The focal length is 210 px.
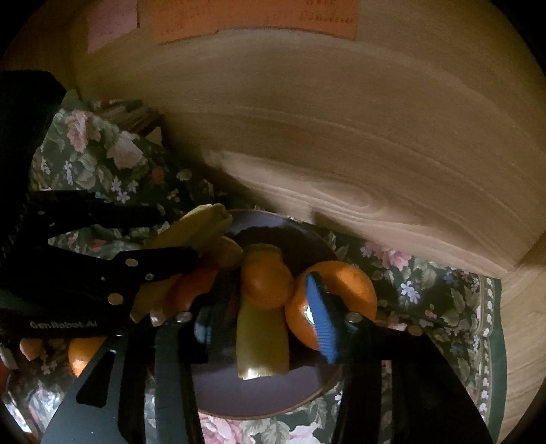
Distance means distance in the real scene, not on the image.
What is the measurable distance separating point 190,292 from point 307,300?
7.7 cm

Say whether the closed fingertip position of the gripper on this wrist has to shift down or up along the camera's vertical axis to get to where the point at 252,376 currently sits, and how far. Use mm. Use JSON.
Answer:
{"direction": "down", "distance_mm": 57}

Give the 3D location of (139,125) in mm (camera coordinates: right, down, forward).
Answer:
(-151, -119, 195)

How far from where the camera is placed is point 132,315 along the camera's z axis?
10.7cm

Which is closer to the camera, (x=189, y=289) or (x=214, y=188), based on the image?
(x=189, y=289)

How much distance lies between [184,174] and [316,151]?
0.129 m

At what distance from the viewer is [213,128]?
209mm

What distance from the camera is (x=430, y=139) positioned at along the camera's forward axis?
0.411 feet

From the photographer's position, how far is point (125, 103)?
0.654ft

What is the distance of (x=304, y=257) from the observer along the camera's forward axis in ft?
0.633

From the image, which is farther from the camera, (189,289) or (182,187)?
(182,187)

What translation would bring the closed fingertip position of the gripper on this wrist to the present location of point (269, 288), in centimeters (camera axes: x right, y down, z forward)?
(0.0, 0.6, 1.0)

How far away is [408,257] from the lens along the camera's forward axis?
20.5cm

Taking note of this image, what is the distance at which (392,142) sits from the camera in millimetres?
146

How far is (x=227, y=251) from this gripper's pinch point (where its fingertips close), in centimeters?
5.3

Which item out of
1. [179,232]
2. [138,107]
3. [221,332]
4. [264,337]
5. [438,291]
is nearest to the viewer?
[221,332]

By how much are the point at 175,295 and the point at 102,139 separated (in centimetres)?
17.1

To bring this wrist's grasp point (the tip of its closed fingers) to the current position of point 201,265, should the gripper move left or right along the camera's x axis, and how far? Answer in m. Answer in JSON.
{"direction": "left", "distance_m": 0.050}

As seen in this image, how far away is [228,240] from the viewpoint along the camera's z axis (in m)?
0.176

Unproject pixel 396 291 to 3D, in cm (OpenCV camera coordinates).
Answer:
(13.1, 6.6, 17.8)

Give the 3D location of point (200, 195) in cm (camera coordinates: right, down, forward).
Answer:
(-7.0, -3.2, 21.2)

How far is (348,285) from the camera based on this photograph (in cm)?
12.2

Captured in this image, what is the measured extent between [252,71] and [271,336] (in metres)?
0.210

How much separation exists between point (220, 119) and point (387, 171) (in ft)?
0.566

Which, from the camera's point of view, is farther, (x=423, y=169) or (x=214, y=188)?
(x=214, y=188)

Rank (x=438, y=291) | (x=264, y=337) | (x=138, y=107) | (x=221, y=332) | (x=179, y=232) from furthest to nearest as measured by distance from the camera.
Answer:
(x=138, y=107) → (x=438, y=291) → (x=179, y=232) → (x=264, y=337) → (x=221, y=332)

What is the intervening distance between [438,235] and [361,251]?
9.8cm
